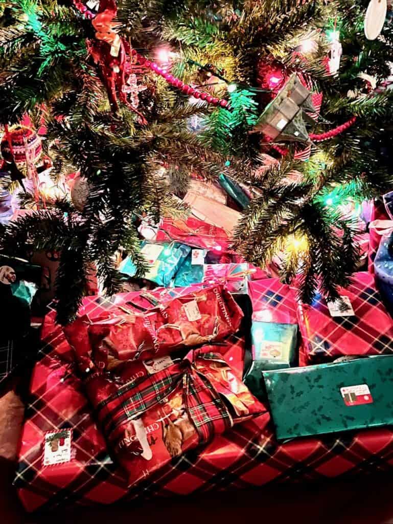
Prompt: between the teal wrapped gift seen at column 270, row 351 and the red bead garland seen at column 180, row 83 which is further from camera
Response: teal wrapped gift

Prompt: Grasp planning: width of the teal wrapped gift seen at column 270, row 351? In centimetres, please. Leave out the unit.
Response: 10

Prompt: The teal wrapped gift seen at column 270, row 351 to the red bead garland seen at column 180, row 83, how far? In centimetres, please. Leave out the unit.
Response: 59

